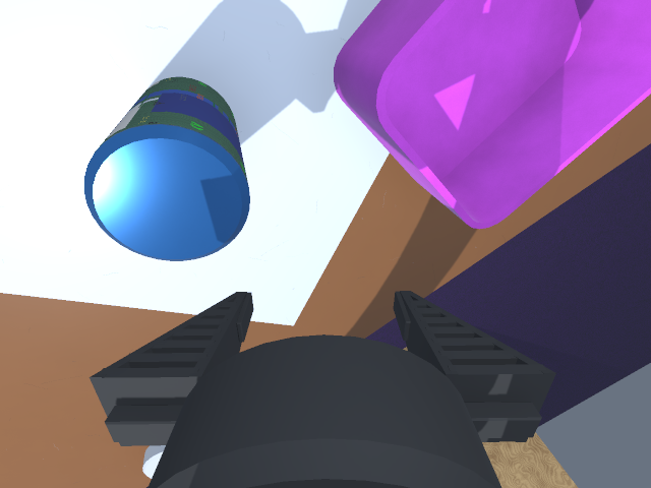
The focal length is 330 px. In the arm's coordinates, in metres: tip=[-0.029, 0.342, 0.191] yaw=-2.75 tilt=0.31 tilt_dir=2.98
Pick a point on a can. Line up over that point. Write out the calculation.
Can: pixel (171, 174)
Going straight down, the gripper lands at: (273, 169)
Error right in the picture ≈ -0.055 m
Error up in the picture ≈ 0.054 m
Picture right, in the arm's axes = (cos(yaw), sin(yaw)) = (cos(-2.75), sin(-2.75)) = (-0.924, -0.382)
Picture up, in the arm's axes = (-sin(yaw), cos(yaw)) = (0.382, -0.924)
Move = error right × picture right + error up × picture up = -0.055 × (-0.924, -0.382) + 0.054 × (0.382, -0.924) = (0.071, -0.029) m
Target = tip + move = (-0.029, 0.342) + (0.071, -0.029) = (0.042, 0.313) m
Distance to move = √(0.071² + (-0.029)²) = 0.077 m
Lined up already (within 0.02 m)? 0.077 ≥ 0.02, so no
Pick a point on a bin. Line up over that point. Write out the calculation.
Bin: pixel (493, 89)
Going straight down, the gripper lands at: (273, 169)
Error right in the picture ≈ 0.196 m
Error up in the picture ≈ 0.052 m
Picture right, in the arm's axes = (cos(yaw), sin(yaw)) = (cos(-2.75), sin(-2.75)) = (-0.924, -0.382)
Picture up, in the arm's axes = (-sin(yaw), cos(yaw)) = (0.382, -0.924)
Move = error right × picture right + error up × picture up = 0.196 × (-0.924, -0.382) + 0.052 × (0.382, -0.924) = (-0.161, -0.123) m
Target = tip + move = (-0.029, 0.342) + (-0.161, -0.123) = (-0.190, 0.219) m
Distance to move = √((-0.161)² + (-0.123)²) = 0.203 m
Lined up already (within 0.02 m)? 0.203 ≥ 0.02, so no
